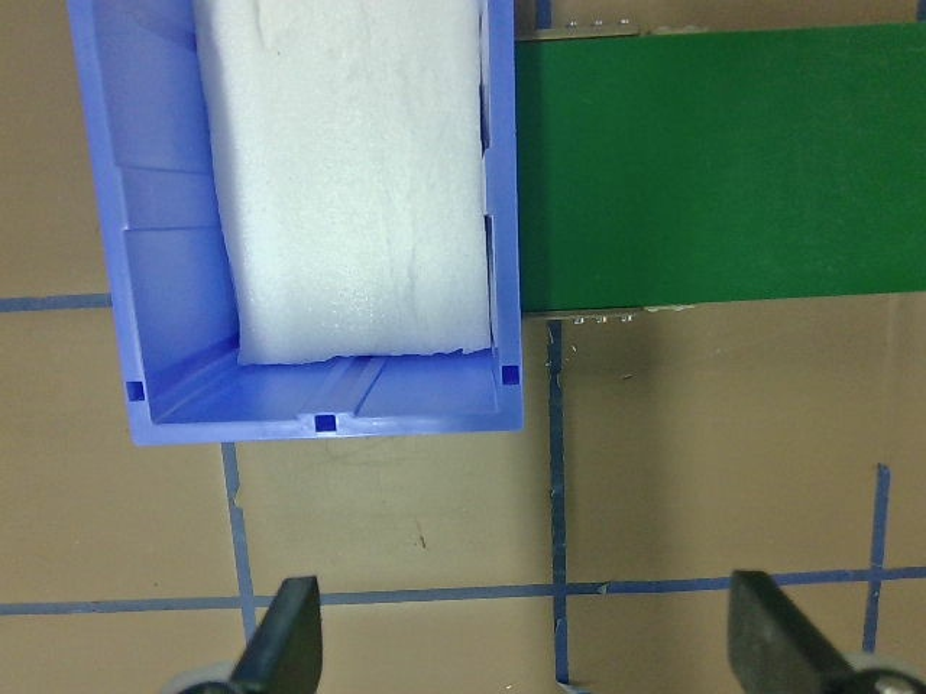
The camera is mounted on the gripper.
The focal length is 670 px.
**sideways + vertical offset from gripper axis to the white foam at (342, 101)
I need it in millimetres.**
Left: 91 mm, then up: 179 mm

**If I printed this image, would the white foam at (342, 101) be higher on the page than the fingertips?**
Yes

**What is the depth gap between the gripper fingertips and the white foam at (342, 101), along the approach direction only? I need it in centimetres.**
27.0 cm

